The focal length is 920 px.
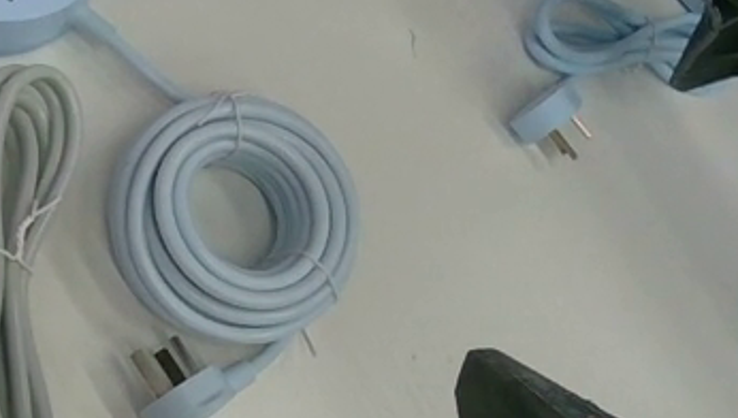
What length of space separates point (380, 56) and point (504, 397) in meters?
0.378

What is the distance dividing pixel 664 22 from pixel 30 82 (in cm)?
38.2

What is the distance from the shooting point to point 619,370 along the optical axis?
1.648 ft

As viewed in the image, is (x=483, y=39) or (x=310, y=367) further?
(x=483, y=39)

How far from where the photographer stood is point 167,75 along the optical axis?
1.368ft

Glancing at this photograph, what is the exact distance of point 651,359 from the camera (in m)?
0.517

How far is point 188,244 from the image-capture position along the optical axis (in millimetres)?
353

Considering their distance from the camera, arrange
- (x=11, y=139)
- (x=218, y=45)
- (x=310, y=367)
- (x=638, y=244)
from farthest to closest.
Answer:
(x=638, y=244)
(x=218, y=45)
(x=310, y=367)
(x=11, y=139)

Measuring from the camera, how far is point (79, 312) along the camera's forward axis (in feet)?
1.178

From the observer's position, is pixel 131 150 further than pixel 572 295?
No

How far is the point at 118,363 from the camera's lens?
36.0cm

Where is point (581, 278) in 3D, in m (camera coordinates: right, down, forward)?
(0.108, 0.037, 0.512)

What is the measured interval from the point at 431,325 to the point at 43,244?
7.41 inches

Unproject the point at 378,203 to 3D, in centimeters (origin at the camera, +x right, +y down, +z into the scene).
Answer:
(0.3, -0.2, 45.8)

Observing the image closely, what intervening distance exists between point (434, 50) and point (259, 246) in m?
0.165

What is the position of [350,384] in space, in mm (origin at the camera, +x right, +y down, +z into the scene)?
(-9, 79, 415)

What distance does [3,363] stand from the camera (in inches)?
12.46

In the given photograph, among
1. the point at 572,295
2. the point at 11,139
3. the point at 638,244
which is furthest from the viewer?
the point at 638,244

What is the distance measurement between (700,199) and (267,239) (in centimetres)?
29.1

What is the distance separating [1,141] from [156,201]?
6.4 cm

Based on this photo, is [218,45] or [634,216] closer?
[218,45]

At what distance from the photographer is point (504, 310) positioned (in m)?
0.476

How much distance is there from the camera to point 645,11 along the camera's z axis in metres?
0.619
